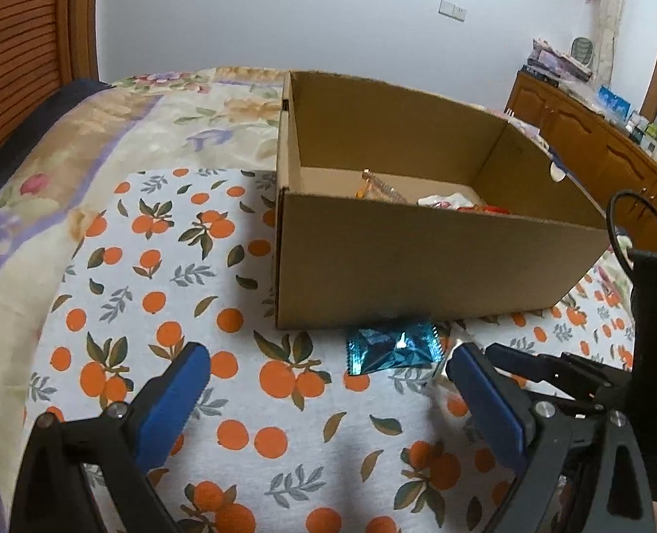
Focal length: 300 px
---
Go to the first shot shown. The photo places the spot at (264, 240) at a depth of 27.6 cm.
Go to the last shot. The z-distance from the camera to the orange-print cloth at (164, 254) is 24.5 cm.
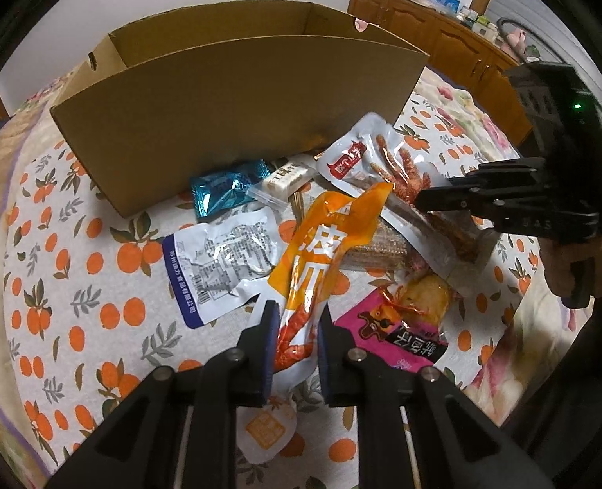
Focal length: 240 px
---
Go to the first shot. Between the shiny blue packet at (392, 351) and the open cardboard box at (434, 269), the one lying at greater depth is the shiny blue packet.
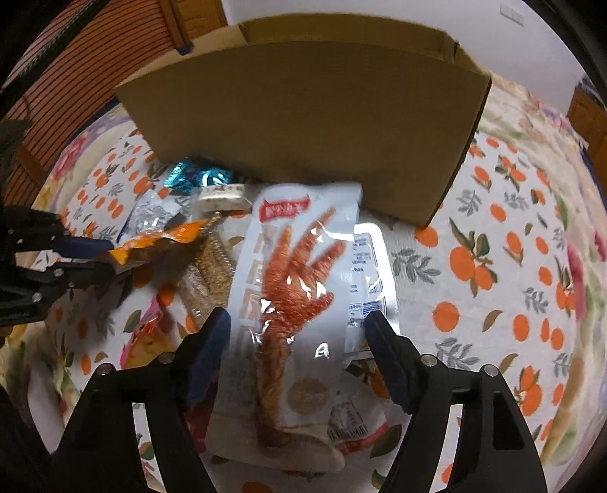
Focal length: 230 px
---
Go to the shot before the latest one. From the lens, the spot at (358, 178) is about 19.5 cm away.
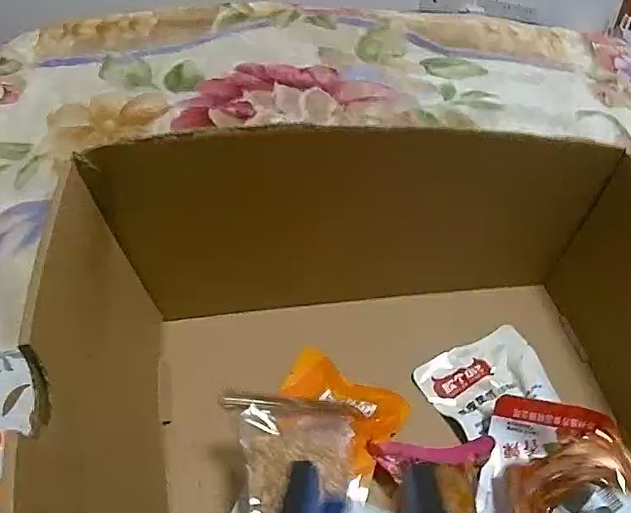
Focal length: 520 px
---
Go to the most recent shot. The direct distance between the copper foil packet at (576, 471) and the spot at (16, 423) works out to 30.1 cm.
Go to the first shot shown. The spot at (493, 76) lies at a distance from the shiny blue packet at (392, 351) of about 203.7 cm.
